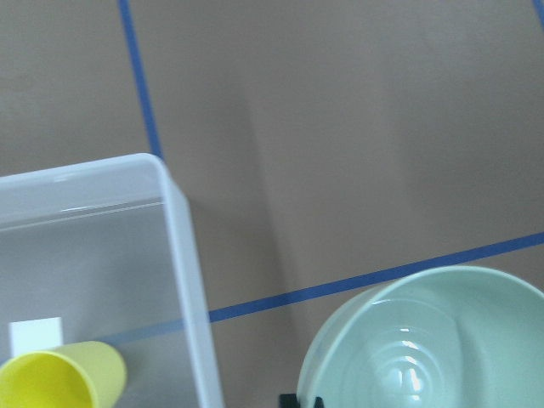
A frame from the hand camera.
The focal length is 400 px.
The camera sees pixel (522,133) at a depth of 37 cm.
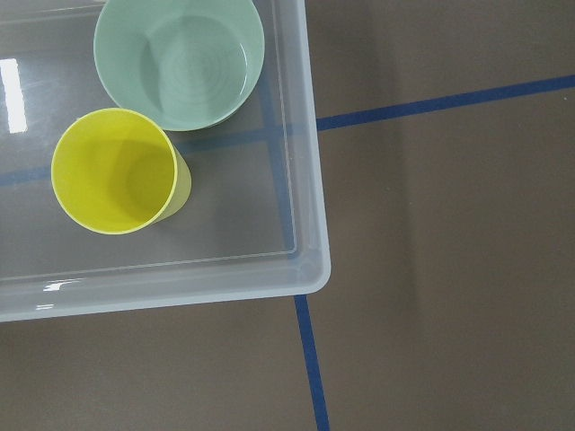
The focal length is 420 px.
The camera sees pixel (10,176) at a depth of 33 cm.
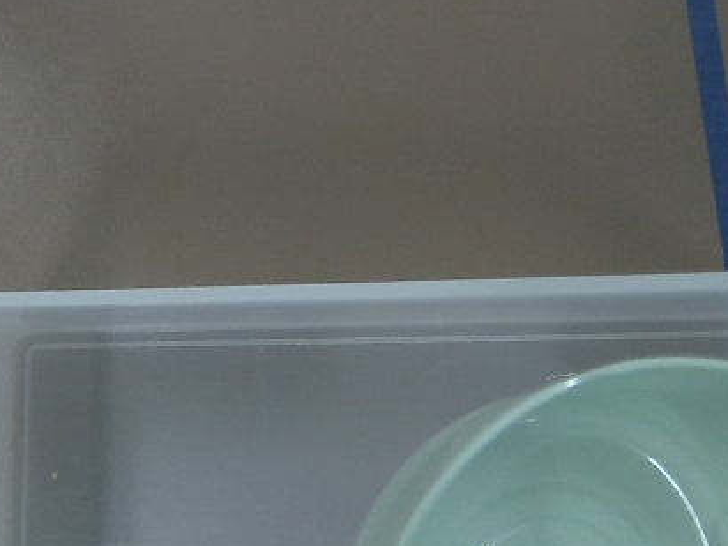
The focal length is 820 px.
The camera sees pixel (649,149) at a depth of 32 cm.
